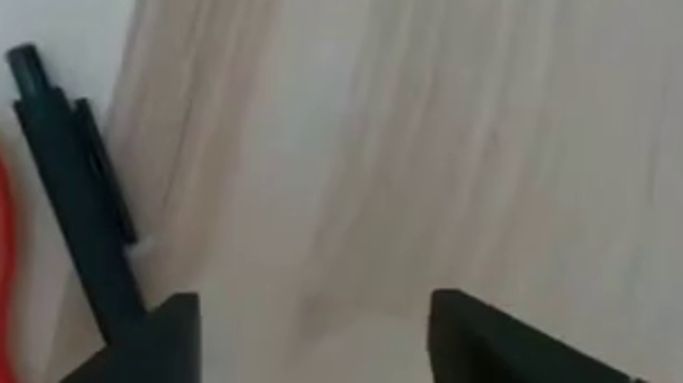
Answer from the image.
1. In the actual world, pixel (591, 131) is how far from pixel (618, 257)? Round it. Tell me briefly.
The distance from pixel (591, 131) to pixel (618, 257) is 3 cm.
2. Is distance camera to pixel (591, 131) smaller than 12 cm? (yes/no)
No
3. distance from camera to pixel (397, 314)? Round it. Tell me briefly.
Pixel (397, 314) has a depth from the camera of 16 cm.
